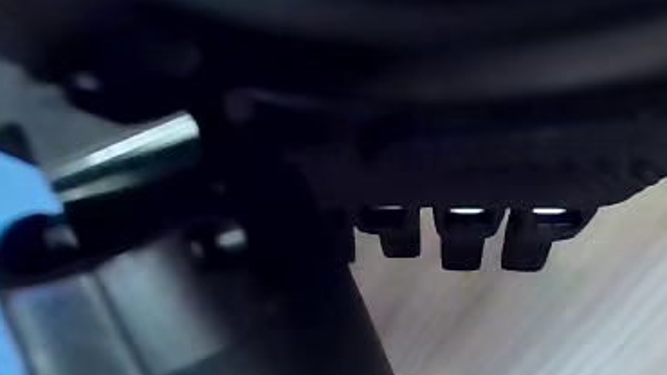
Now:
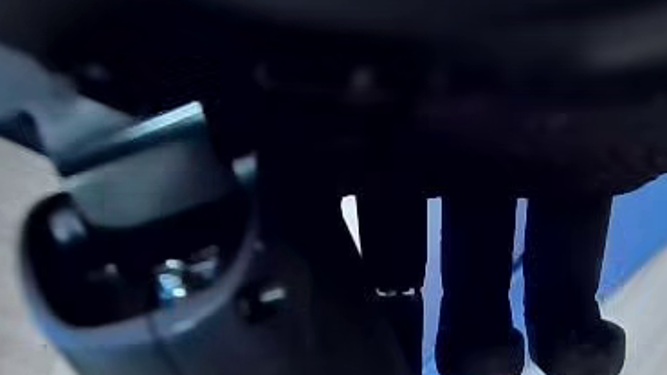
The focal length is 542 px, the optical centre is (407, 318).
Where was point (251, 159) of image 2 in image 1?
moved
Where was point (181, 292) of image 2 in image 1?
moved
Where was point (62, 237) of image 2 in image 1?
on the gripper
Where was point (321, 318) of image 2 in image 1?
on the gripper
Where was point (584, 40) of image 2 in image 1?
on the gripper
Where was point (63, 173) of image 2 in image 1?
on the gripper
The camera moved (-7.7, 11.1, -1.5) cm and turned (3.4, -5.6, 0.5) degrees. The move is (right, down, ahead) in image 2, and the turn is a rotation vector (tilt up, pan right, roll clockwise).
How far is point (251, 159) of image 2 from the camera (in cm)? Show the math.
Same point in image 1: it moved, so can't triangulate
Depth ≈ 5.7 cm
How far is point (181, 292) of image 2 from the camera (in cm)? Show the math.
Same point in image 1: it moved, so can't triangulate
Depth ≈ 5.8 cm
